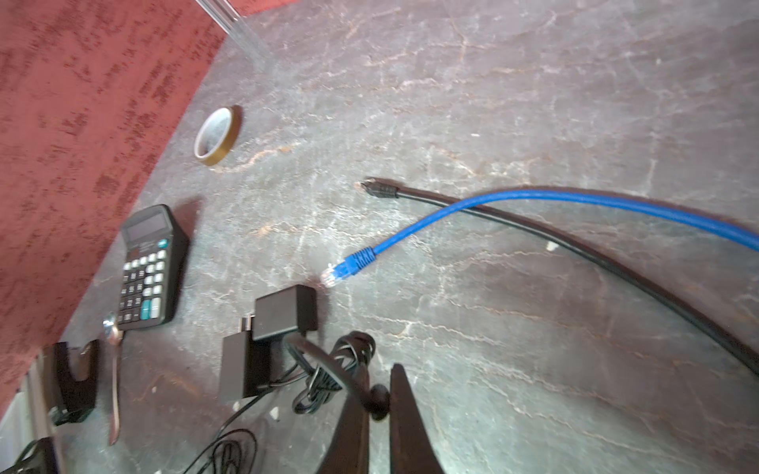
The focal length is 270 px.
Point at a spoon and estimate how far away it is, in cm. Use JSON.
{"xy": [114, 334], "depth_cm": 37.1}
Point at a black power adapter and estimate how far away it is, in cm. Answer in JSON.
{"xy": [286, 310], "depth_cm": 22.0}
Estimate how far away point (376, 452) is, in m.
0.18
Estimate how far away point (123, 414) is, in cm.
32.0
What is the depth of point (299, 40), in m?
0.41
